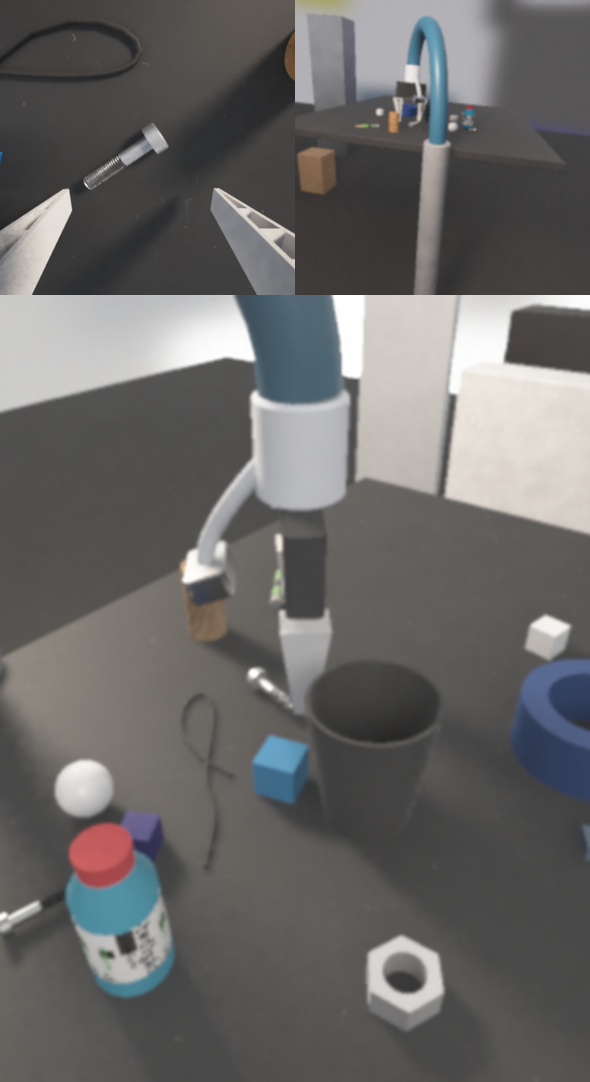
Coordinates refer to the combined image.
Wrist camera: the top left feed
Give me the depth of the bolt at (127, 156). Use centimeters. 10.3 cm
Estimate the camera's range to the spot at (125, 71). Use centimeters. 9.9 cm
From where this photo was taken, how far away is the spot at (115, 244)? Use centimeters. 14.0 cm
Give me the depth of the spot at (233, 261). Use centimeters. 15.9 cm
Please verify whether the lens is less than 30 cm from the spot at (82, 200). yes
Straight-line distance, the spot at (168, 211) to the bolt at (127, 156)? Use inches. 2.5 in
